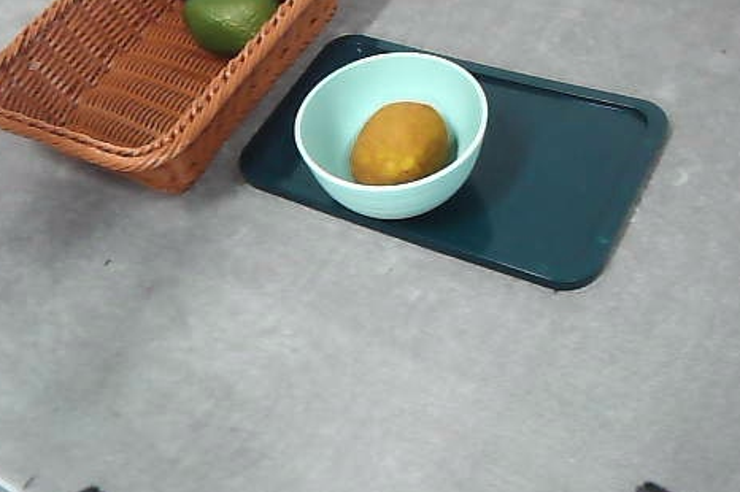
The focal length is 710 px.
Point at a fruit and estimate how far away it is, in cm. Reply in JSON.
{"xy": [400, 146], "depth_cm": 44.2}
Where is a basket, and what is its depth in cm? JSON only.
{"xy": [105, 80], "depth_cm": 58.1}
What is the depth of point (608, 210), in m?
0.45
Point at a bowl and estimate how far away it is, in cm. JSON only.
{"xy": [337, 107], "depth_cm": 47.2}
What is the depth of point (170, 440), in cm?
41.4
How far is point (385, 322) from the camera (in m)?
0.43
